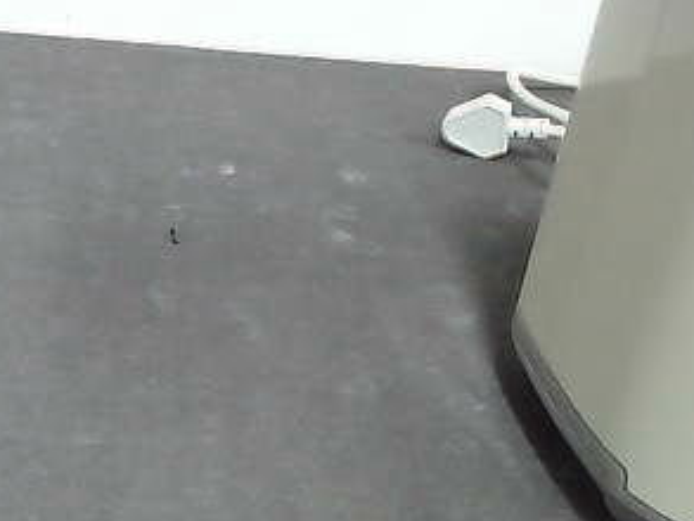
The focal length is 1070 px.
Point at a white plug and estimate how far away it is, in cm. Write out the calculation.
Location: (482, 126)
Endpoints: (490, 93), (508, 149)
Size in pixels = √((508 - 490)² + (149 - 93)²) = 59 px
Real size ≈ 3.3 cm
Distance from the camera = focal length · real size / size in pixels = 1070 · 3.3 / 59 = 59.8 cm
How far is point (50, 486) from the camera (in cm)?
32.9
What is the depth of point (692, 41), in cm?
27.5
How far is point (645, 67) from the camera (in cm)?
29.8
